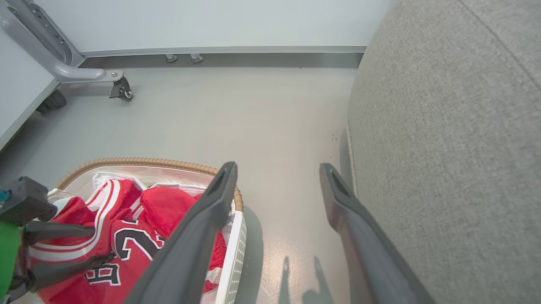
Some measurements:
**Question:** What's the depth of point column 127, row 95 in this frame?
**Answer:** Around 64.1 cm.

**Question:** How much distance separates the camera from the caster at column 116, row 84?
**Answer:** Around 61.6 cm.

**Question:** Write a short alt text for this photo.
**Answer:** A gripper's dark fingers above a gray floor, with a basket of red clothing on the left and a gray upholstered surface on the right.

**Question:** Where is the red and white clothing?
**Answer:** The red and white clothing is in a basket on the floor.

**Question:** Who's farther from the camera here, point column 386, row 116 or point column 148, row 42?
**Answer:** Point column 148, row 42.

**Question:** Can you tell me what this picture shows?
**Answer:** It shows a view down past dark gripper fingers to a gray floor, with a basket of red clothes, white furniture on wheels and a gray fabric-covered piece of furniture.

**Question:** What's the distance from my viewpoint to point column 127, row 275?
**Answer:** Around 24.5 cm.

